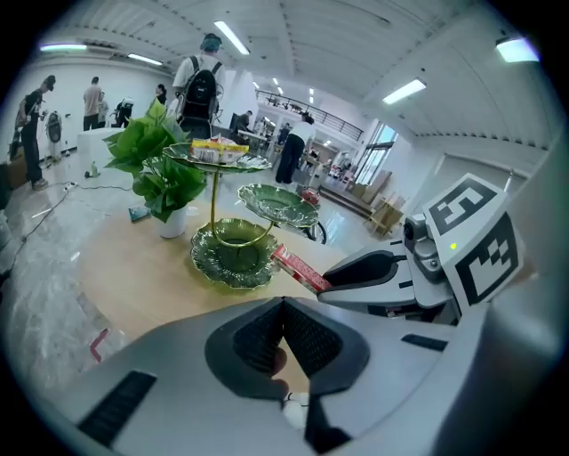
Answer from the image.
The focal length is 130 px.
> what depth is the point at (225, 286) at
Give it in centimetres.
28.1 cm
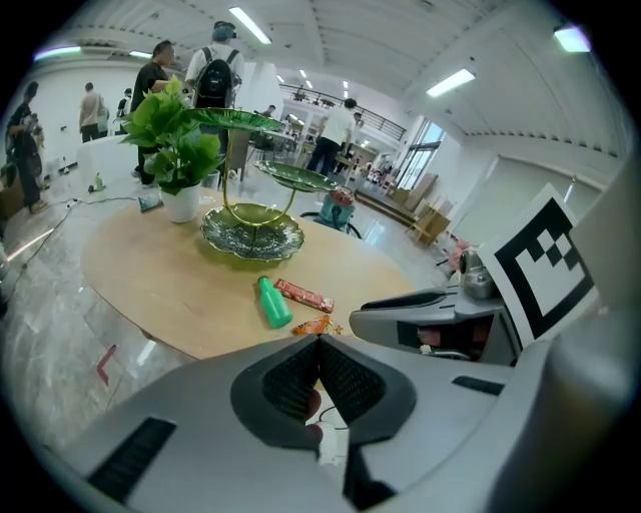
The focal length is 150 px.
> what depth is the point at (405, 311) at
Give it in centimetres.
10.5 cm
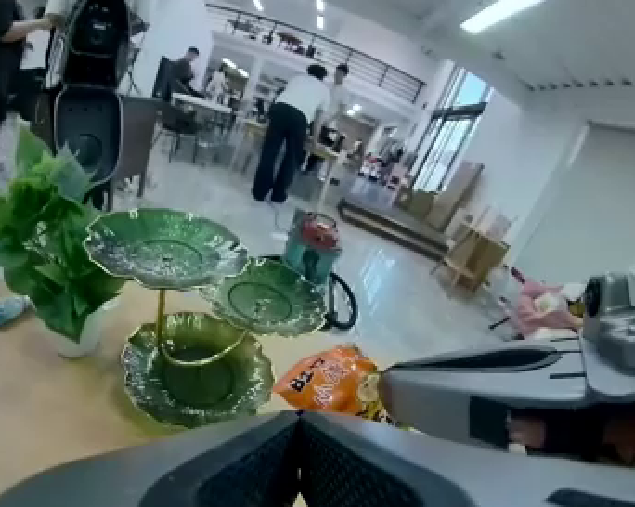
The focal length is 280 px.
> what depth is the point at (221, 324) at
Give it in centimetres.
50.4 cm
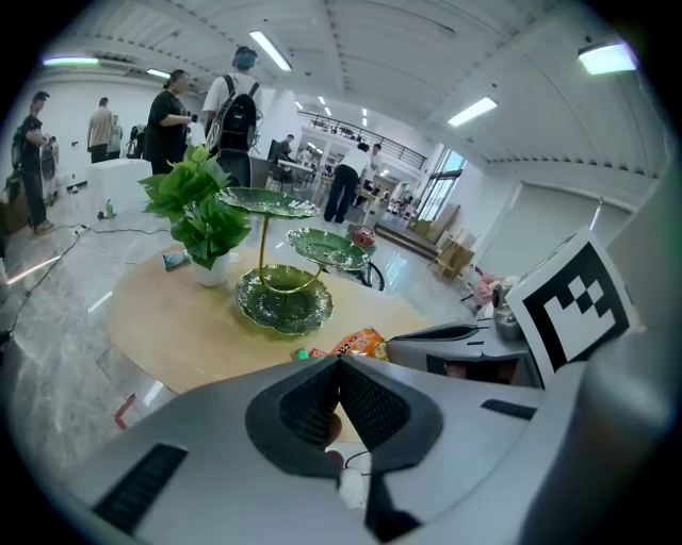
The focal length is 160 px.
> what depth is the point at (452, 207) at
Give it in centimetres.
363.0 cm
